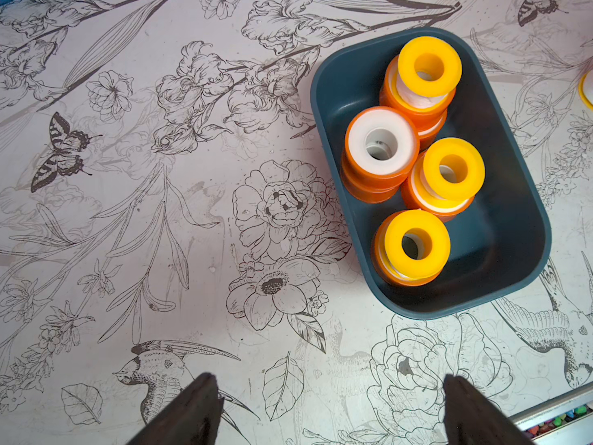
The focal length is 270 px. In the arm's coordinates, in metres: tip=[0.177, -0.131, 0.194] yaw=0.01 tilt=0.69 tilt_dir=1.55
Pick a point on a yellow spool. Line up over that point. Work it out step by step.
Yellow spool: at (428, 56)
Spot straight below the gripper: (329, 332)
Error right in the picture ~ 0.093 m
Error up in the picture ~ 0.237 m
Picture right, in the arm's axes = (cos(yaw), sin(yaw)) = (cos(0.01), sin(0.01)) = (1.000, 0.010)
Picture up, in the arm's axes = (-sin(yaw), cos(yaw)) = (-0.010, 1.000)
Move = error right * picture right + error up * picture up = 0.093 * (1.000, 0.010) + 0.237 * (-0.010, 1.000) = (0.091, 0.238) m
Target = tip + move = (0.177, -0.131) + (0.091, 0.238) = (0.268, 0.107) m
Distance to move = sqrt(0.091**2 + 0.238**2) = 0.255 m
Lined up before the move (within 0.02 m)? 0.255 >= 0.02, so no
